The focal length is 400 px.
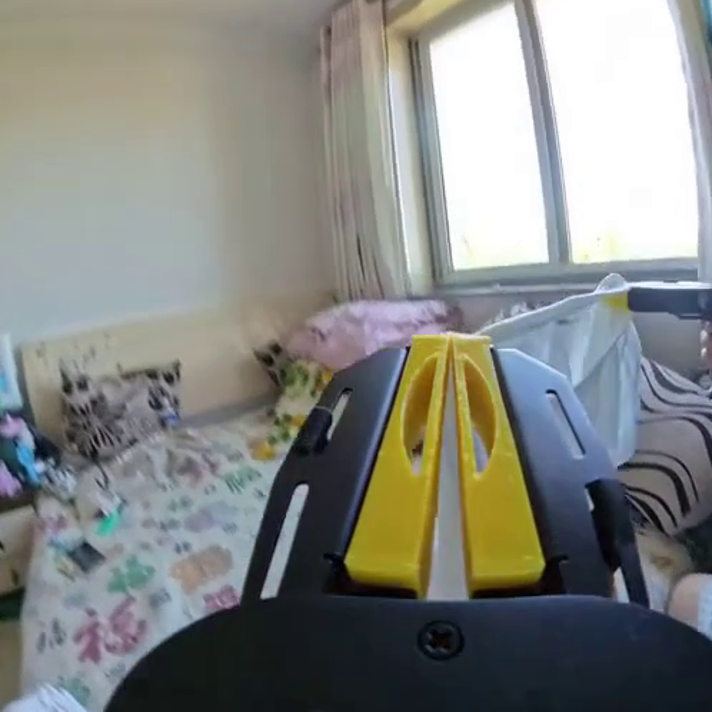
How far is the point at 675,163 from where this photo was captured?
3.910 ft

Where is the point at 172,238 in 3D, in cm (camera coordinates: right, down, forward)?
(-123.1, -73.2, 247.5)

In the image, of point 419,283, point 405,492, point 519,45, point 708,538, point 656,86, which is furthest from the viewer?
point 419,283

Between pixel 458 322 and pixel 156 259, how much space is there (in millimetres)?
1931

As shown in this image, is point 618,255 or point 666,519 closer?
point 666,519

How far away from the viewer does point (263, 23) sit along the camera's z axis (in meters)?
2.45

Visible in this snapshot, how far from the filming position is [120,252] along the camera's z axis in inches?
91.12

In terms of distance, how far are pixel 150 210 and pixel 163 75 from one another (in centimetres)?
96.2

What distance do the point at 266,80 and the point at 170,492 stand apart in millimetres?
2773

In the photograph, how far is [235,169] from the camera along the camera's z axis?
2620 millimetres

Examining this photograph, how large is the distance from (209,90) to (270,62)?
1.839ft

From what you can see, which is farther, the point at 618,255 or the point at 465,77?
the point at 465,77

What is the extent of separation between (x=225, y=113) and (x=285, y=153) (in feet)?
1.78

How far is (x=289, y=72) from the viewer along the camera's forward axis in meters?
2.68

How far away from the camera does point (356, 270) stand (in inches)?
105.24

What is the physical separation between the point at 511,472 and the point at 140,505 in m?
1.90

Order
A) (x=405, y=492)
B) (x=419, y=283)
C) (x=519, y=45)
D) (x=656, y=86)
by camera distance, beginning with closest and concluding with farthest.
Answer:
(x=405, y=492)
(x=656, y=86)
(x=519, y=45)
(x=419, y=283)

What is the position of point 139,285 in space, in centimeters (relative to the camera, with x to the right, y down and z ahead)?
(-140.0, -41.6, 240.0)

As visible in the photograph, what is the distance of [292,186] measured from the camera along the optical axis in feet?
9.38

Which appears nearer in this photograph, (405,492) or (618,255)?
(405,492)

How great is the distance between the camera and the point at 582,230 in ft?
5.58

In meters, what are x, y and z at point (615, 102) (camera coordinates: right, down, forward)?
(1.133, -1.177, 1.332)

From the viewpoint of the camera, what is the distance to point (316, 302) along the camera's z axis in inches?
118.42
